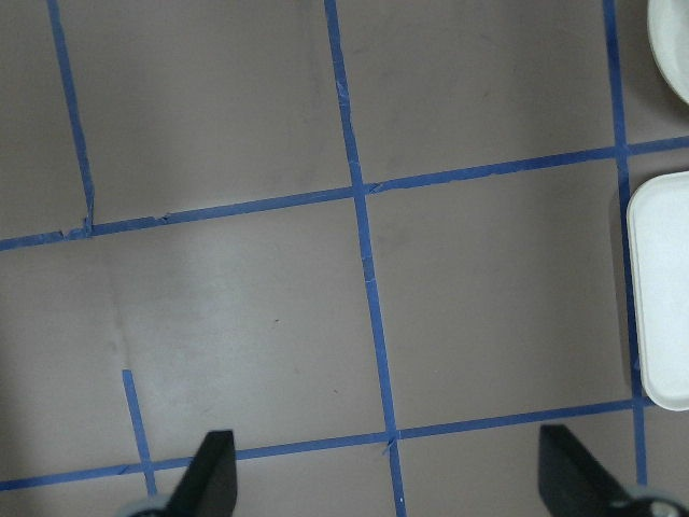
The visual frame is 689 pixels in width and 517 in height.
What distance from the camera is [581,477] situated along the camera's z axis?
118 mm

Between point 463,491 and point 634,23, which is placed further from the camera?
point 463,491

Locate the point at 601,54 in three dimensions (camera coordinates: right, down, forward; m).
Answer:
(0.224, -0.180, 0.439)

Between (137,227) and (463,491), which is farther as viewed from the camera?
(463,491)

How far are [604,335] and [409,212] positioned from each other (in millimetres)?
219

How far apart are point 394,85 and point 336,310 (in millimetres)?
212

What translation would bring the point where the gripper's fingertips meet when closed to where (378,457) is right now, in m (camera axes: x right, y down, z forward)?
(0.019, 0.138, 0.334)

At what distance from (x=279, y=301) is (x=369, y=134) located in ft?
0.577

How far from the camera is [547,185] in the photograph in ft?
1.493

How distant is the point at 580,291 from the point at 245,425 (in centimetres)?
34.5

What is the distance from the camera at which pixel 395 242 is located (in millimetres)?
465

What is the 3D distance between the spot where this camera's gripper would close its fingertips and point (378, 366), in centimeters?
32.5

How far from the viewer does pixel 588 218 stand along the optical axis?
458 mm

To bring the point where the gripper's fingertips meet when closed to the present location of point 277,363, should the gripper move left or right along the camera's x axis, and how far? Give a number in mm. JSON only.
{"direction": "left", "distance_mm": 79}

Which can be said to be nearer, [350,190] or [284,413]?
[350,190]

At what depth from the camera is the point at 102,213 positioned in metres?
0.465

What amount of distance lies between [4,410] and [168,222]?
0.257 m

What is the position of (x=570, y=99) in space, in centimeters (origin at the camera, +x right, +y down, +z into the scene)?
(19.8, -14.1, 44.4)

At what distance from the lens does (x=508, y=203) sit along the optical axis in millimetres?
458

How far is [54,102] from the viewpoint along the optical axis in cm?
45.4

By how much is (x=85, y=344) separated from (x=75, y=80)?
0.808ft

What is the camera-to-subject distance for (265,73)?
1.467ft

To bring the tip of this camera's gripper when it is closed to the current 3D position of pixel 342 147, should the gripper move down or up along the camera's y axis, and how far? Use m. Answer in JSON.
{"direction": "up", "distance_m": 0.159}

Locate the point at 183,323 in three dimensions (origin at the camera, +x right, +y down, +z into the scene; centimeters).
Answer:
(-15.6, 6.2, 47.9)

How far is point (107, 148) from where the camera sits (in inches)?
18.04
